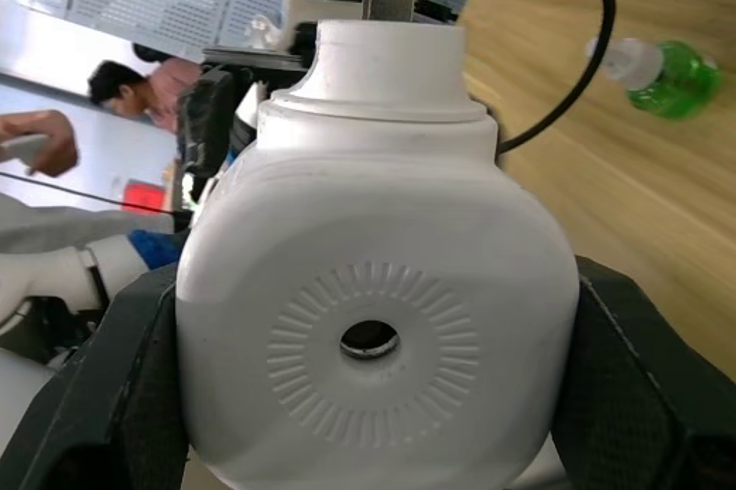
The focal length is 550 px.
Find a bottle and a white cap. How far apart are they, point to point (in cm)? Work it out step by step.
Bottle: at (668, 78), depth ≈ 32.8 cm
White cap: at (633, 62), depth ≈ 32.4 cm
Difference across the image ≈ 2.6 cm
Depth difference = 32.8 - 32.4 = 0.4 cm
Total distance = √(difference across the image² + depth difference²) = √(2.6² + 0.4²) = 2.6 cm
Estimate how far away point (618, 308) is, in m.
0.072
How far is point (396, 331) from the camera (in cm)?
7.8
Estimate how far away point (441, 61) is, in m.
0.074
